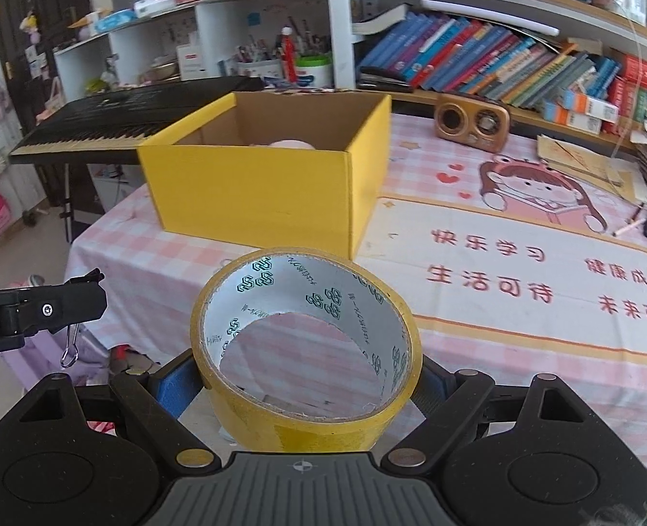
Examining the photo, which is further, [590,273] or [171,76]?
[171,76]

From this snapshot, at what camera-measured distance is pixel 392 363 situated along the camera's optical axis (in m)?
0.13

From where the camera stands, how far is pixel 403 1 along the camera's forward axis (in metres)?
0.76

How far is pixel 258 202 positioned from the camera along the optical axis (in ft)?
1.10

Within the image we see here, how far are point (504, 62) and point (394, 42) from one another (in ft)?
0.83

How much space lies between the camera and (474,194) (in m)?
0.45

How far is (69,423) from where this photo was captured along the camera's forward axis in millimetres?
54

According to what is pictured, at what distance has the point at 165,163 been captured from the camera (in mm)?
341

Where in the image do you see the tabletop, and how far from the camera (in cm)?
(507, 333), 27.8 cm

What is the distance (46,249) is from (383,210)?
2.11m

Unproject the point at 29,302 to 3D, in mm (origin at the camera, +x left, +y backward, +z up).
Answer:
(107, -99, -14)

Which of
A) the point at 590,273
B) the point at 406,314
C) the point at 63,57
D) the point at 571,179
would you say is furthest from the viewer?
the point at 63,57

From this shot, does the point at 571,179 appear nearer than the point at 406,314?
No

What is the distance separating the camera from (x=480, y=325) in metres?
0.29

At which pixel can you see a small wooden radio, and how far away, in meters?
(472, 121), 0.547 meters

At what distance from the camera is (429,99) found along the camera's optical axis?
27.55 inches

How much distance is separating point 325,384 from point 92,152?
2.449ft

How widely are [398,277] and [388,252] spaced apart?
0.04 metres

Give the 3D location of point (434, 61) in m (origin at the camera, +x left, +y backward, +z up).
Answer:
(-0.256, -0.692, 0.452)
